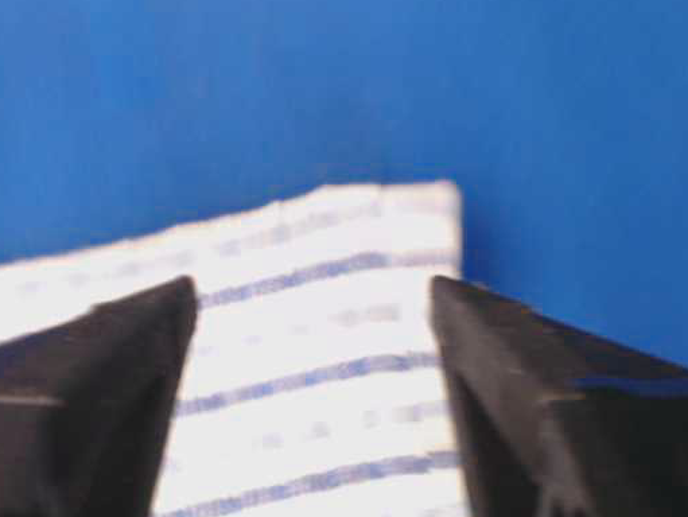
camera depth of the surface at (x=432, y=392) = 243mm
depth of the surface at (x=111, y=265) = 242mm
sensor-to-surface at (x=509, y=275) distance = 257mm
lens-to-surface at (x=500, y=86) distance = 269mm
